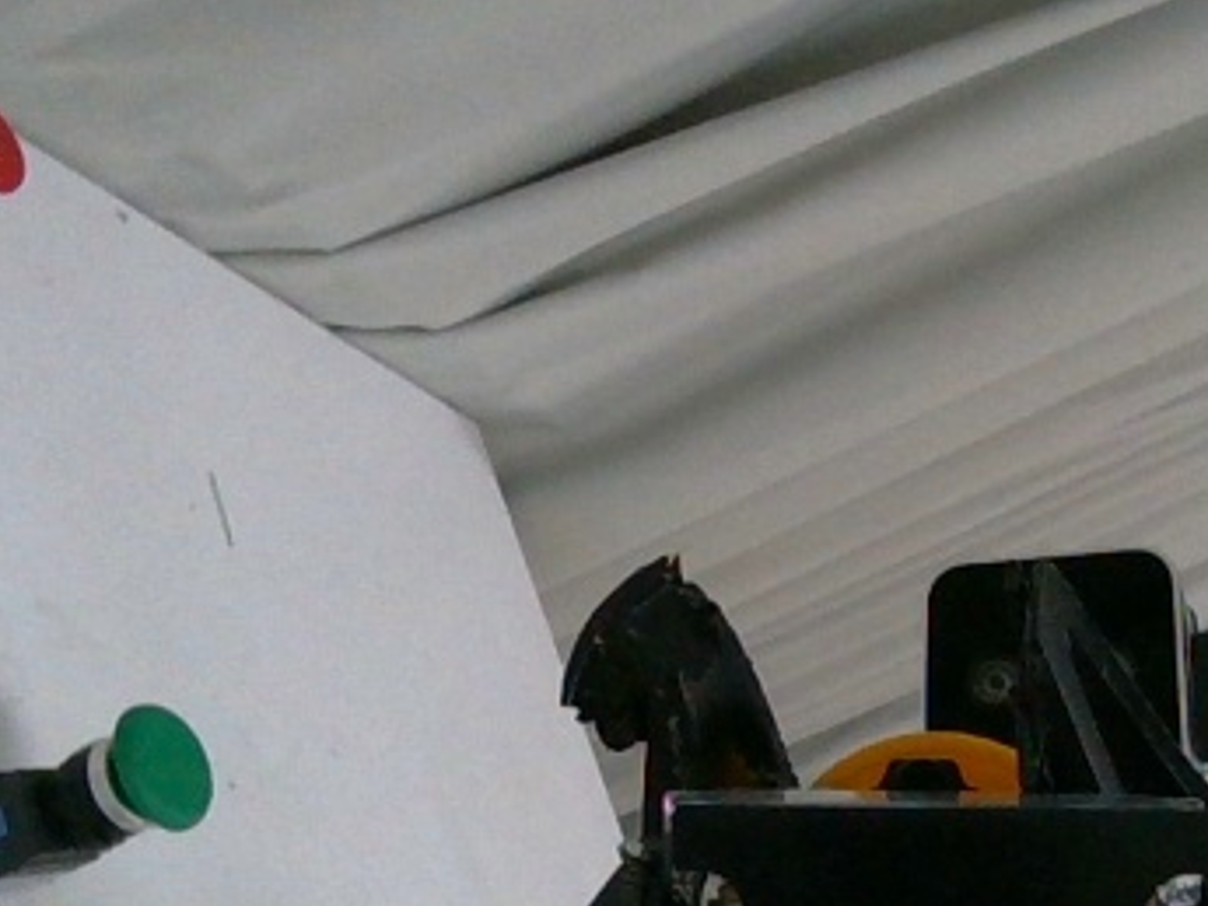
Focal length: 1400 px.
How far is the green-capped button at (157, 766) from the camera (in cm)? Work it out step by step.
Physical size ≈ 3.6 cm
Endpoints: (115, 724), (204, 813)
Size in the image = sqrt((204 - 115)^2 + (813 - 724)^2) = 126 px
Distance = focal length * physical size / size in the image = 1400 * 3.6 / 126 = 40.0 cm
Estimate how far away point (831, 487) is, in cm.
122.8
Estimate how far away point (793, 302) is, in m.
0.939
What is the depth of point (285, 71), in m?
0.592
